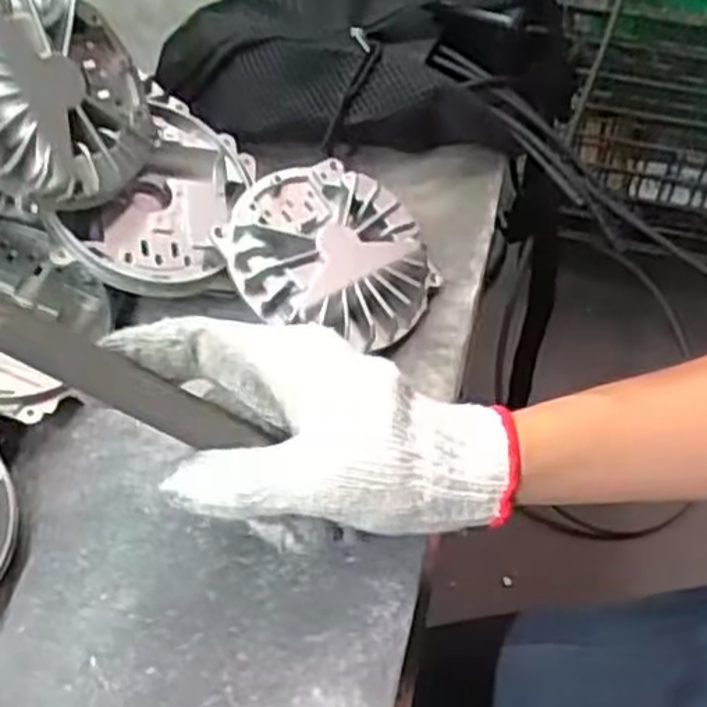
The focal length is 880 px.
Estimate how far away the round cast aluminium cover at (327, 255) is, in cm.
46.5
